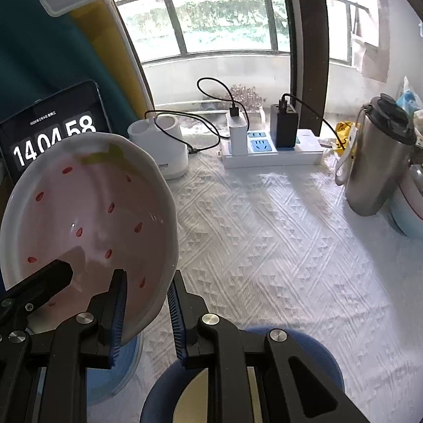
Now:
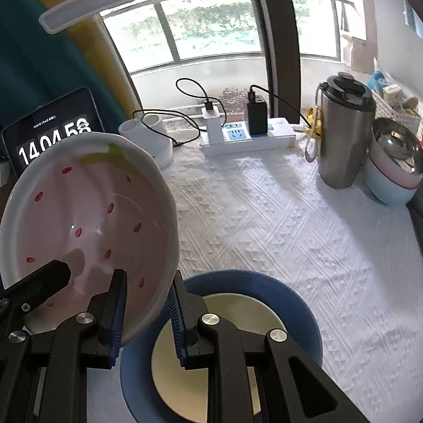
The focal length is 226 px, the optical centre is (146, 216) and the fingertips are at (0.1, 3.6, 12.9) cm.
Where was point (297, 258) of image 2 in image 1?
[321, 295]
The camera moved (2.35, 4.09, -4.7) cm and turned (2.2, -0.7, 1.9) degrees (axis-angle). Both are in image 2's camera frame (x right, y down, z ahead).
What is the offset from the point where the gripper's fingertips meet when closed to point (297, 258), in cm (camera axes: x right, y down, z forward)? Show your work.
Same point in image 1: (321, 295)
Lens distortion: too large to triangulate
Depth by eye ≈ 23.6 cm
Right of the camera ≈ 19.2 cm
Down from the camera ≈ 5.4 cm
From the fingertips = (right, down, depth) - fingertips = (19.2, 5.4, 23.6) - (0.1, 3.6, 12.9) = (19.1, 1.8, 10.7) cm
Would the fingertips close on that exact spot? no
